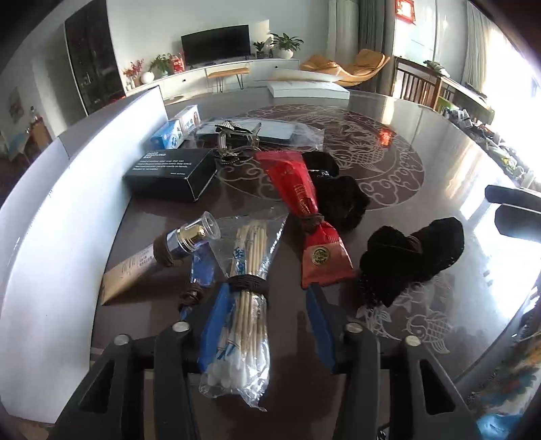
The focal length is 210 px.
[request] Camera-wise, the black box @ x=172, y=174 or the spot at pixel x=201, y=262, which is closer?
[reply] The spot at pixel x=201, y=262.
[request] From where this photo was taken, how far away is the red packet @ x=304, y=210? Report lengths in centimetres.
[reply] 15.9 centimeters.
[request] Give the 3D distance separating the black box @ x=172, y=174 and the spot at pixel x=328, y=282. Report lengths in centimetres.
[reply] 17.8 centimeters.
